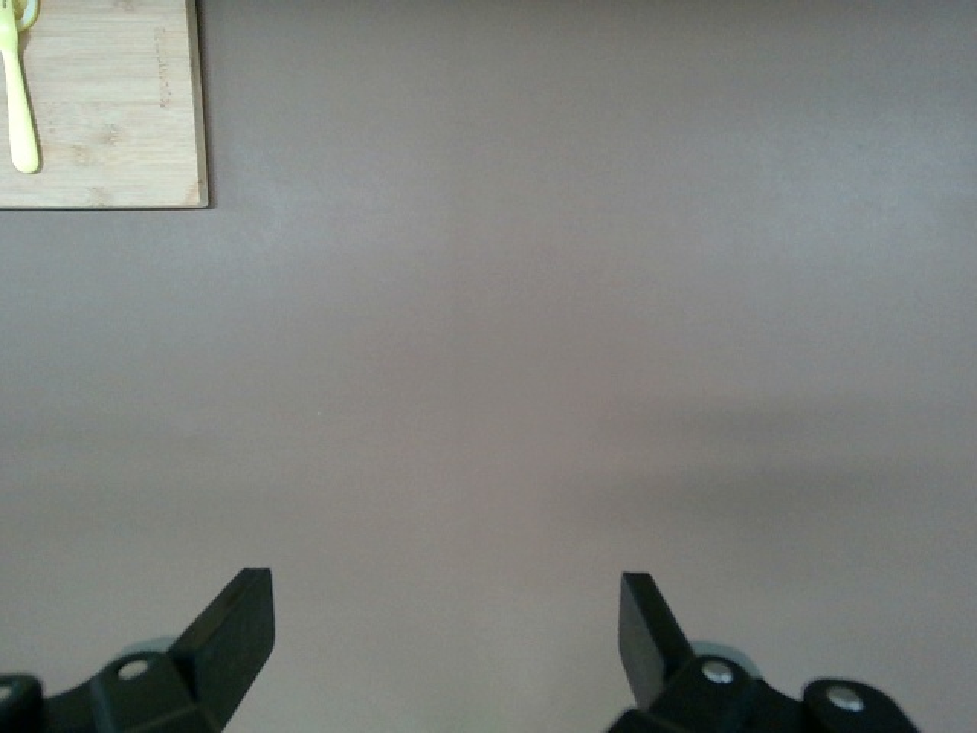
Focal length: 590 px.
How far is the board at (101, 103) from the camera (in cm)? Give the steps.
Actual size ≈ 15.5 cm
Endpoints: (31, 103), (200, 103)
Size in the image = 200 − 31 = 169 px
Distance = focal length × actual size / size in the image = 590 × 15.5 / 169 = 54.1 cm
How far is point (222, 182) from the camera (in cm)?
56.3
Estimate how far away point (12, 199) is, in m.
0.557
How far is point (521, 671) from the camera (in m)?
0.635
